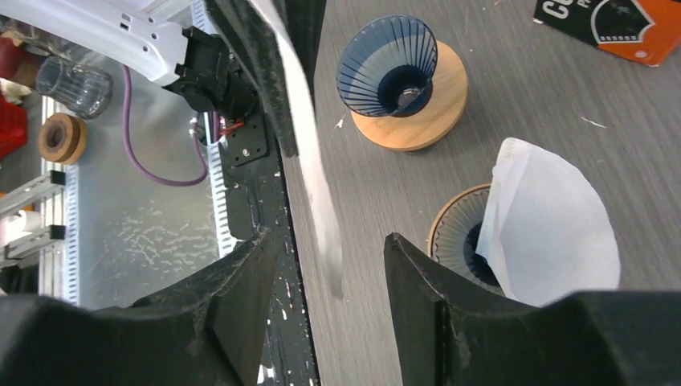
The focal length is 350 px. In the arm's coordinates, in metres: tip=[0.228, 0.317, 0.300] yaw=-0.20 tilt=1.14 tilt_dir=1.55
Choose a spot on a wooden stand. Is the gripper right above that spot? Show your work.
Wooden stand: at (403, 134)
Going straight down, the gripper lands at: (422, 263)
Gap right in the image ≈ 0.002 m
Gap up in the image ≈ 0.123 m
Image right, in the arm's axes = (cos(yaw), sin(yaw)) = (cos(-0.20), sin(-0.20)) = (0.980, -0.199)
Image up, in the arm's axes = (-sin(yaw), cos(yaw)) = (0.199, 0.980)
Move = gap right × image right + gap up × image up = 0.002 × (0.980, -0.199) + 0.123 × (0.199, 0.980) = (0.026, 0.120) m
New position = tip + move = (0.228, 0.317) + (0.026, 0.120) = (0.254, 0.437) m
Distance to move = √(0.026² + 0.120²) = 0.123 m
Lined up (within 0.02 m)? 0.123 ≥ 0.02, so no
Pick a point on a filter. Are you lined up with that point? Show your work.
Filter: at (389, 59)
Going straight down, the gripper lands at: (422, 263)
Gap right in the image ≈ -0.005 m
Gap up in the image ≈ 0.197 m
Image right, in the arm's axes = (cos(yaw), sin(yaw)) = (cos(-0.20), sin(-0.20)) = (0.980, -0.199)
Image up, in the arm's axes = (-sin(yaw), cos(yaw)) = (0.199, 0.980)
Move = gap right × image right + gap up × image up = -0.005 × (0.980, -0.199) + 0.197 × (0.199, 0.980) = (0.034, 0.194) m
New position = tip + move = (0.228, 0.317) + (0.034, 0.194) = (0.262, 0.511) m
Distance to move = √(0.034² + 0.194²) = 0.197 m
Lined up (within 0.02 m)? 0.197 ≥ 0.02, so no
